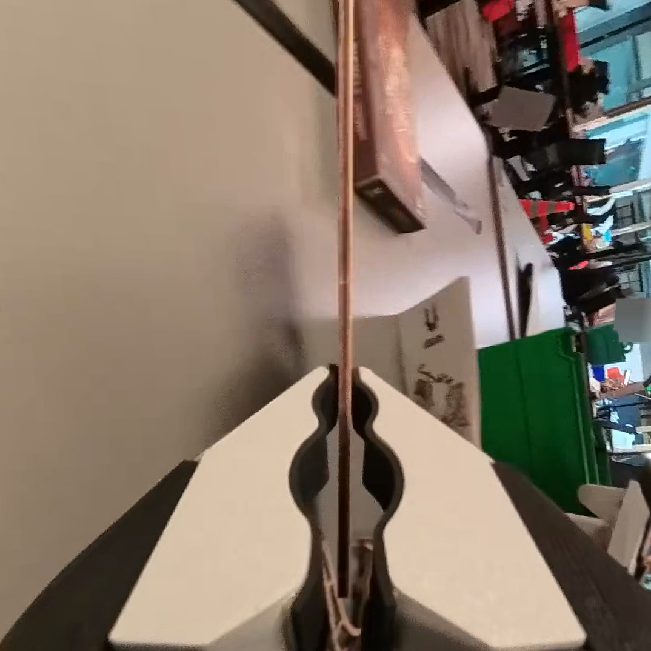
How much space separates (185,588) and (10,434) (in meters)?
0.079

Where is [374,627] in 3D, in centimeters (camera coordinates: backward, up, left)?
(-20.8, -14.4, -2.3)

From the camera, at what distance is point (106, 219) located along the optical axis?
0.536ft

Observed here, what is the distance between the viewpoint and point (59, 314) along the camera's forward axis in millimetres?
140

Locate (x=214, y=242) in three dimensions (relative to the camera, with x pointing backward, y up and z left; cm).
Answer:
(-20.5, 2.9, 4.3)

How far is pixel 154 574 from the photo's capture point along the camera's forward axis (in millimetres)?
69

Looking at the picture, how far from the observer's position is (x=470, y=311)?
0.280m

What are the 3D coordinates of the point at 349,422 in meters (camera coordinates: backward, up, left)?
(-0.139, -0.030, -0.007)

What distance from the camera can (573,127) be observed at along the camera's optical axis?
4435 mm

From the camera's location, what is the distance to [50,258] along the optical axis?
14.3 centimetres

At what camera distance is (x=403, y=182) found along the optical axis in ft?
1.198

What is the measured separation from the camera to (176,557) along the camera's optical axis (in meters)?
0.071

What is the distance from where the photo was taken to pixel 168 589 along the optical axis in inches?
2.60
